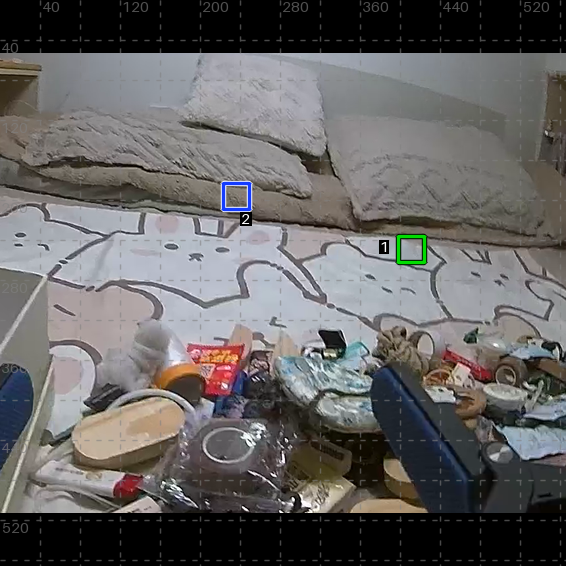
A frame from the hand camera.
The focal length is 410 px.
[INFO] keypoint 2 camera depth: 86.8 cm
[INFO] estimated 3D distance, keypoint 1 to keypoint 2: 39.5 cm
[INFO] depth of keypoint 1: 82.5 cm
